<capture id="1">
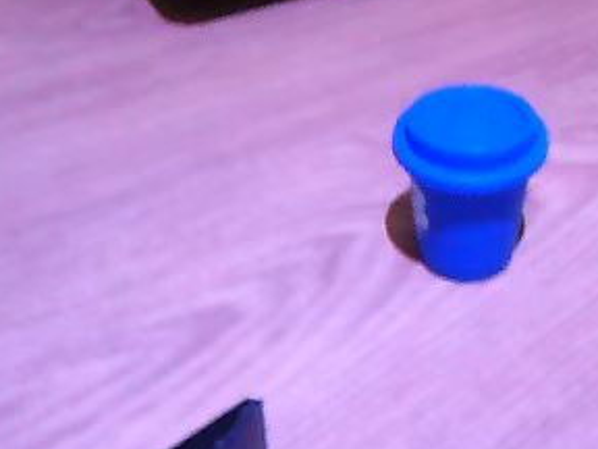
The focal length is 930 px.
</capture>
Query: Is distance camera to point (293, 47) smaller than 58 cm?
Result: Yes
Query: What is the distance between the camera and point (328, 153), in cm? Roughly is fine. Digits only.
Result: 28
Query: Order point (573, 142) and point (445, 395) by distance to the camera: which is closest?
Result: point (445, 395)
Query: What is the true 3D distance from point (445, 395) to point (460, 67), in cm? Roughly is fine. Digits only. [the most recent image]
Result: 14
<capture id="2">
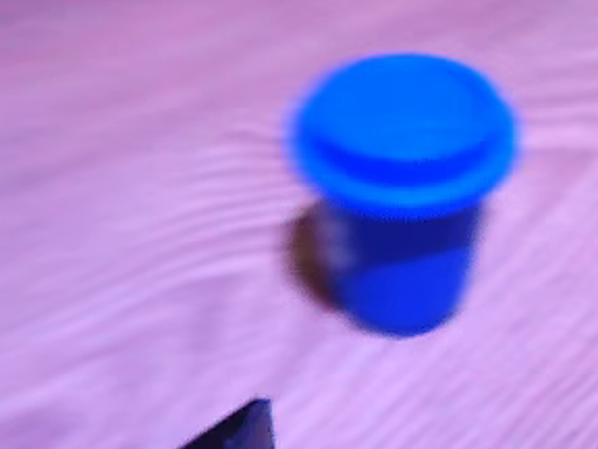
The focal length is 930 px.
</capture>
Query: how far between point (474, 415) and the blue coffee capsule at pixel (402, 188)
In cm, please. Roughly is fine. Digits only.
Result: 4
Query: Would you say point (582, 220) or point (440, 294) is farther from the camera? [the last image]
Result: point (582, 220)
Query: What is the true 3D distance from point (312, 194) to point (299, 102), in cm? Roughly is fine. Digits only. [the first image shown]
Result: 5
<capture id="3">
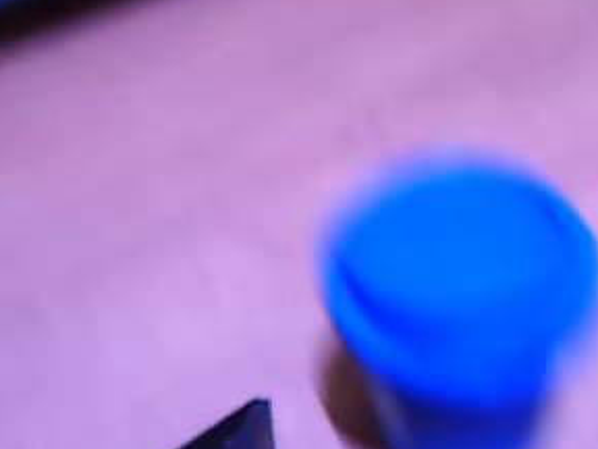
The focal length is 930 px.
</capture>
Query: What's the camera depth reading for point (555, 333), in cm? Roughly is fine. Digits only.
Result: 10
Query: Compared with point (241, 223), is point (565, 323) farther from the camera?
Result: No
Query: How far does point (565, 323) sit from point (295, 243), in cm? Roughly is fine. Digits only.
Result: 8
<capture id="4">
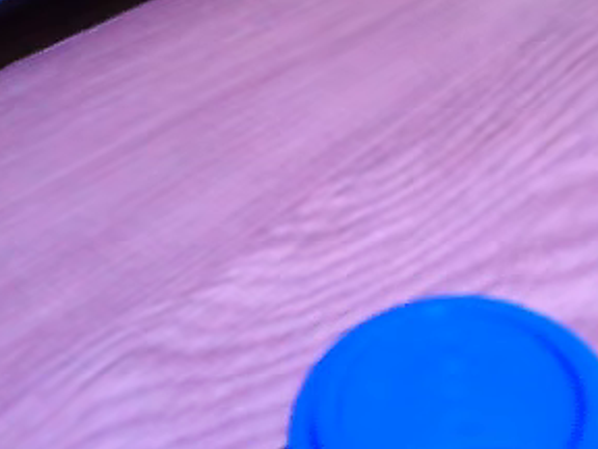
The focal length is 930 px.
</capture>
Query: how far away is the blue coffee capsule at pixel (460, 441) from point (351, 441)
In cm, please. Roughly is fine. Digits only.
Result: 1
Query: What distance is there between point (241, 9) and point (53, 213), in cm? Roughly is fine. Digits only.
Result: 8
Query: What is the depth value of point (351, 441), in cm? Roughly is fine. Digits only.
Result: 8
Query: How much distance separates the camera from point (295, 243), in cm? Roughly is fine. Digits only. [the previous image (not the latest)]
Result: 18
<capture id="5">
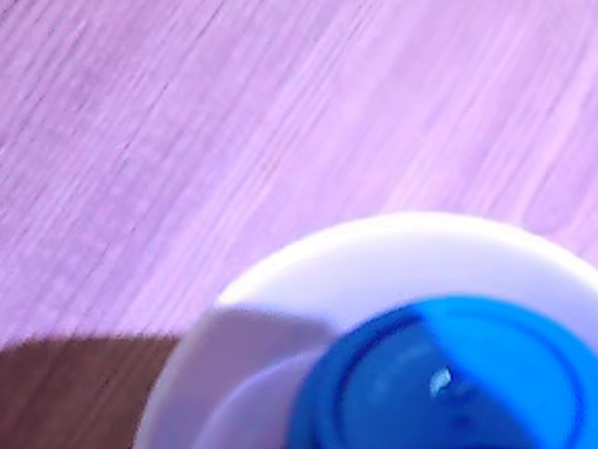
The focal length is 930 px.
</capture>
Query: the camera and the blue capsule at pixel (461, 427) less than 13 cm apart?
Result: Yes
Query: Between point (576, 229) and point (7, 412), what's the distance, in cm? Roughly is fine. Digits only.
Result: 14
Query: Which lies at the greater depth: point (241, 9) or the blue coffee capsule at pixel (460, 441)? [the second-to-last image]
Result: point (241, 9)
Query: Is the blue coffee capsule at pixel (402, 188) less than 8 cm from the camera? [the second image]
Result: No
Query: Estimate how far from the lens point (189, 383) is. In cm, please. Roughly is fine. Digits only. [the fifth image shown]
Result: 14
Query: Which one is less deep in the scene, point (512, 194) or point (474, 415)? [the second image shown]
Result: point (474, 415)
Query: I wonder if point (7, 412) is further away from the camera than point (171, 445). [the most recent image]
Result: Yes
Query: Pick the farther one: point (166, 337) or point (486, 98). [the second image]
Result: point (166, 337)
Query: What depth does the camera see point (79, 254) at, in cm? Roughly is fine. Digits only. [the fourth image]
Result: 18
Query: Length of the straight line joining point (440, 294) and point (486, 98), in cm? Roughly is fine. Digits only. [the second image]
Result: 4
